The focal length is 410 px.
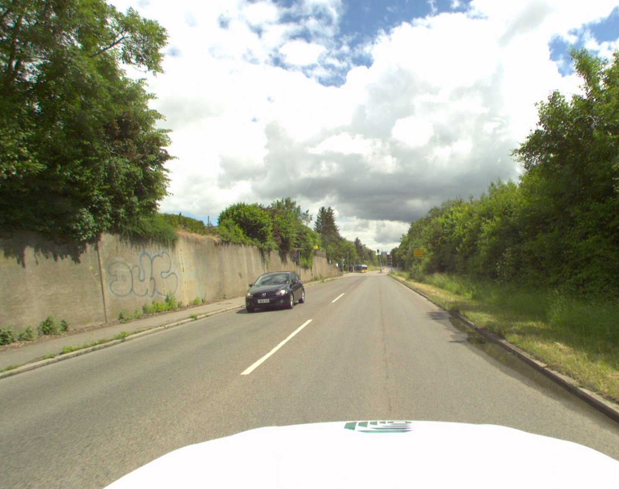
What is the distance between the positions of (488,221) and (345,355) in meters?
19.4

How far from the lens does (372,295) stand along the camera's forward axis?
70.2ft

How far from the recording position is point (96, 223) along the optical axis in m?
13.4

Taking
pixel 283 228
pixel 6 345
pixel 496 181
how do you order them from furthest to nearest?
pixel 283 228
pixel 496 181
pixel 6 345

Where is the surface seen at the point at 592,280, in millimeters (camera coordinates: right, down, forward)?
(8622, 1059, 11355)

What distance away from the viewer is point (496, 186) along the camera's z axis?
97.1 ft

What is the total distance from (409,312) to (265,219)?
20.8m

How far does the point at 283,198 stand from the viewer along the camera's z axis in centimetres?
4806

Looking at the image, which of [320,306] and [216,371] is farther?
[320,306]

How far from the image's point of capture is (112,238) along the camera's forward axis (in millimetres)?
14867

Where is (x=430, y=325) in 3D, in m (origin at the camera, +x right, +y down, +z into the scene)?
(3.15, 2.07, 10.23)

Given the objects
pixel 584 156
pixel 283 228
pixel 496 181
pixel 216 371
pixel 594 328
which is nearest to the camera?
pixel 216 371

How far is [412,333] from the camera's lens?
9.13 meters

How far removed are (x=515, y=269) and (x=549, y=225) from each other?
491 centimetres

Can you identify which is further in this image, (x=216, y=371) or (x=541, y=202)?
(x=541, y=202)

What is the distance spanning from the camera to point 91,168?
40.2 ft

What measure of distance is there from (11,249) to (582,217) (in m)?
15.2

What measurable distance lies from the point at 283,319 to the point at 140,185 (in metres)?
7.53

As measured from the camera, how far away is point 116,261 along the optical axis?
1486 centimetres

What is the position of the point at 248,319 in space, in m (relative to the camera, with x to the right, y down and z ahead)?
(-1.83, 2.38, 13.47)

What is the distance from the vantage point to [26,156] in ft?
35.1

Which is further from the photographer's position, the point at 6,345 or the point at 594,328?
the point at 6,345

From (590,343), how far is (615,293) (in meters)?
4.41
